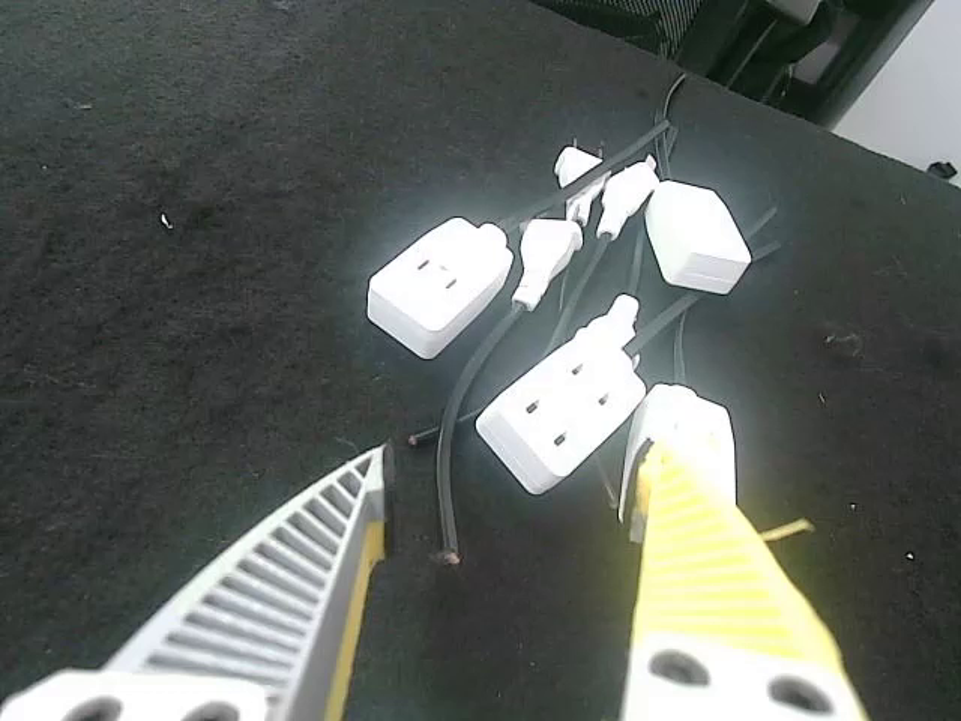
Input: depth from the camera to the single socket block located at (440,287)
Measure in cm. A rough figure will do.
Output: I'd say 22 cm.
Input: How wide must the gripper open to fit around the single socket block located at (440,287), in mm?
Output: That'd be about 33 mm.
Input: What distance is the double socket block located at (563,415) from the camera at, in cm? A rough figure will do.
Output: 20 cm or so.
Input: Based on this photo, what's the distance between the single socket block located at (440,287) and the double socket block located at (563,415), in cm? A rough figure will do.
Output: The distance is about 6 cm.
